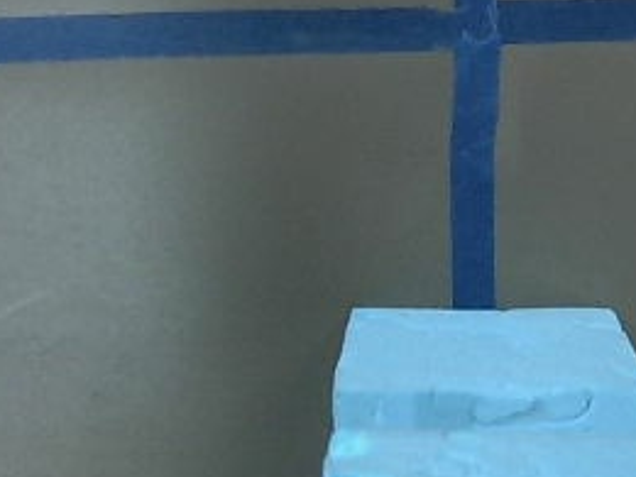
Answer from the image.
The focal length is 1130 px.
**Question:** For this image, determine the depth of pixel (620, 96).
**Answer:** 247 mm or so.

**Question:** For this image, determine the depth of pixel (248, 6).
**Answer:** 252 mm or so.

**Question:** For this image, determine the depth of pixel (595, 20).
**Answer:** 244 mm or so.

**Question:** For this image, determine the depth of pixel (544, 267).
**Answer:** 257 mm or so.

